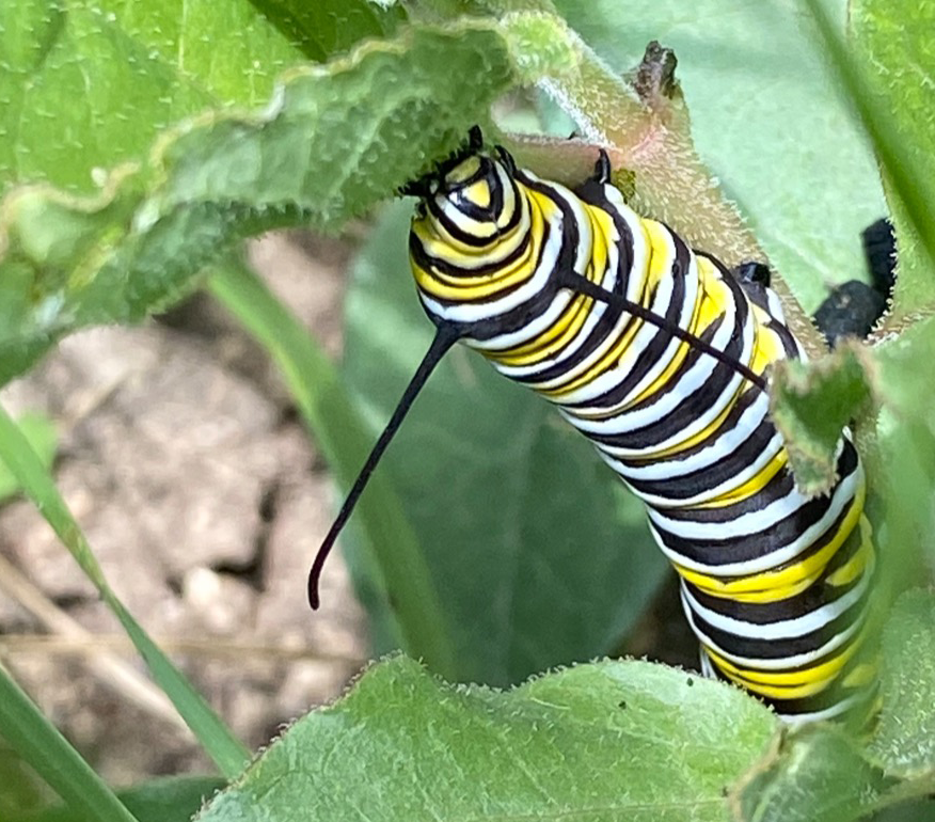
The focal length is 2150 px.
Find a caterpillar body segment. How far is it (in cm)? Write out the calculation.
Position in the image: (665, 410)
Edge pixels: (469, 154), (870, 696)
Size in the image = √((870 − 469)² + (696 − 154)²) = 674 px
Real size ≈ 3.1 cm
Depth = focal length × real size ÷ size in the image = 2150 × 3.1 ÷ 674 = 9.9 cm
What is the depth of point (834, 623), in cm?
10.4
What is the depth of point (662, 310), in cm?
9.7
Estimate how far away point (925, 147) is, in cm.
8.3
